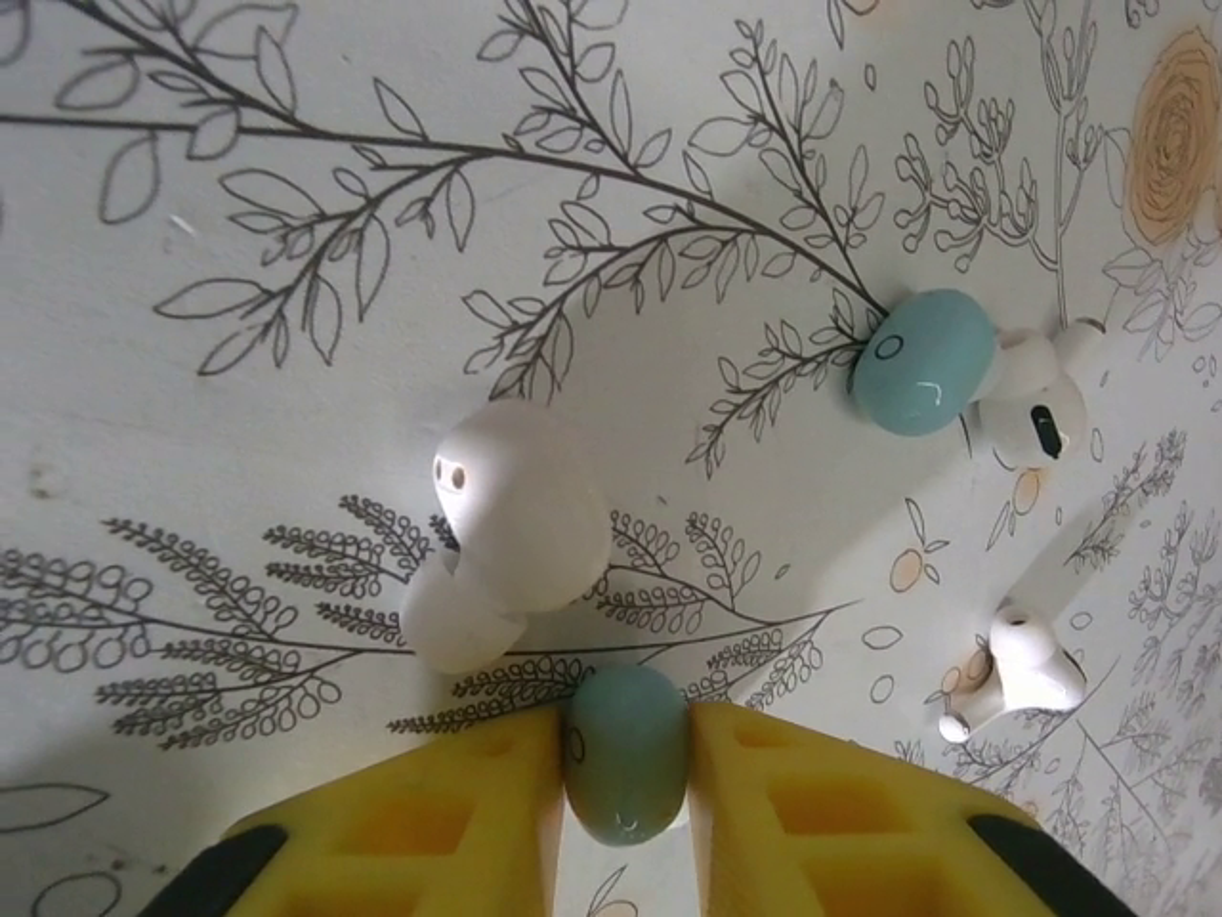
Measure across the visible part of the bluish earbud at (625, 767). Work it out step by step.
Real span ≈ 2.1 cm
Edge pixels: (625, 665), (625, 845)
Apparent span = 845 - 665 = 180 px
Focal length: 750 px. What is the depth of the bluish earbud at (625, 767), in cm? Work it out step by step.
Distance = focal length * real span / apparent span = 750 * 2.1 / 180 = 8.8 cm
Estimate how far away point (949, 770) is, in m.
0.156
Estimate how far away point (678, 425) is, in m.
0.092
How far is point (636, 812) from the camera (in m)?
0.085
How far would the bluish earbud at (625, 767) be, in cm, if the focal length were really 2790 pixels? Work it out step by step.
Distance = focal length * real span / apparent span = 2790 * 2.1 / 180 = 32.5 cm
